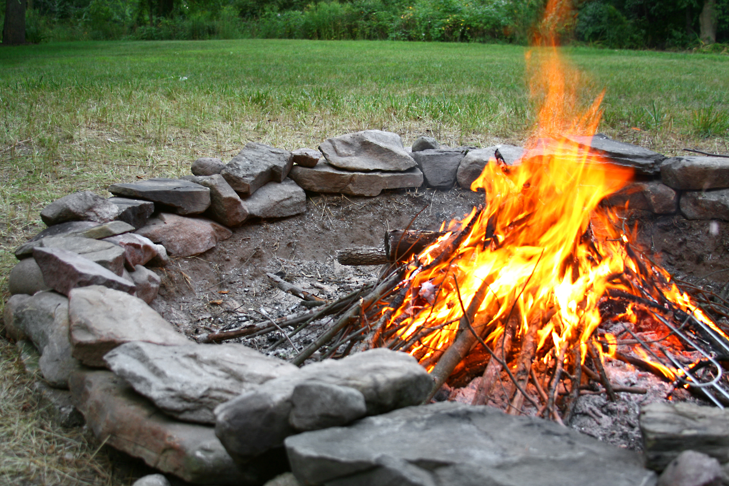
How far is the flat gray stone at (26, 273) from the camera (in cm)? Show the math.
Edges: (8, 287), (49, 287)
Physical size ~ 18.5 cm
Size in pixels = 49 - 8 = 41 px
Focal length ~ 540 px
Depth = focal length * physical size / size in pixels = 540 * 18.5 / 41 = 243.7 cm
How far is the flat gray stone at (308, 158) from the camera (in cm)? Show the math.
Edges: (291, 152), (318, 161)
Physical size ~ 19.7 cm
Size in pixels = sqrt((318 - 291)**2 + (161 - 152)**2) = 28 px
Depth = focal length * physical size / size in pixels = 540 * 19.7 / 28 = 379.9 cm
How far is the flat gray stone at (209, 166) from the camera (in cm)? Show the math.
Edges: (191, 166), (224, 166)
Physical size ~ 22.4 cm
Size in pixels = 224 - 191 = 33 px
Depth = focal length * physical size / size in pixels = 540 * 22.4 / 33 = 366.5 cm
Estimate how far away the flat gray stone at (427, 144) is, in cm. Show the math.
Edges: (411, 148), (439, 145)
Physical size ~ 21.6 cm
Size in pixels = sqrt((439 - 411)**2 + (148 - 145)**2) = 28 px
Depth = focal length * physical size / size in pixels = 540 * 21.6 / 28 = 416.6 cm
